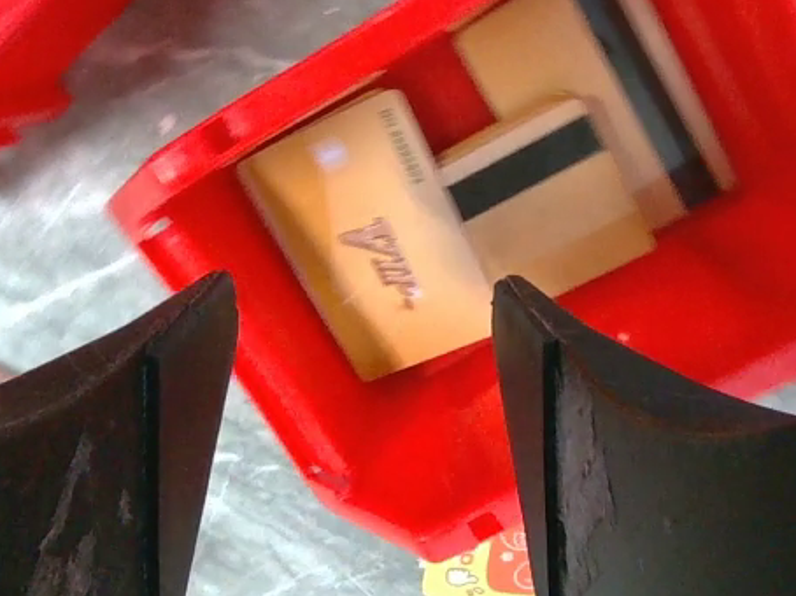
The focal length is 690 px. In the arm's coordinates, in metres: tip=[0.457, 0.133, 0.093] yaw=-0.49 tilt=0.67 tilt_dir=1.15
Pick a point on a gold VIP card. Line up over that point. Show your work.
Gold VIP card: at (355, 205)
Spot straight below the gripper: (391, 209)
Offset right in the image ≈ -0.012 m
Offset up in the image ≈ 0.001 m
Image right, in the arm's axes = (cos(yaw), sin(yaw)) = (cos(-0.49), sin(-0.49)) = (0.882, -0.471)
Image up, in the arm's axes = (-sin(yaw), cos(yaw)) = (0.471, 0.882)
Move = offset right * image right + offset up * image up = -0.012 * (0.882, -0.471) + 0.001 * (0.471, 0.882) = (-0.010, 0.007) m
New position = tip + move = (0.457, 0.133) + (-0.010, 0.007) = (0.447, 0.140) m
Distance to move = sqrt((-0.010)^2 + 0.007^2) = 0.012 m
Lined up to begin with (within 0.02 m)? 0.012 < 0.02, so yes
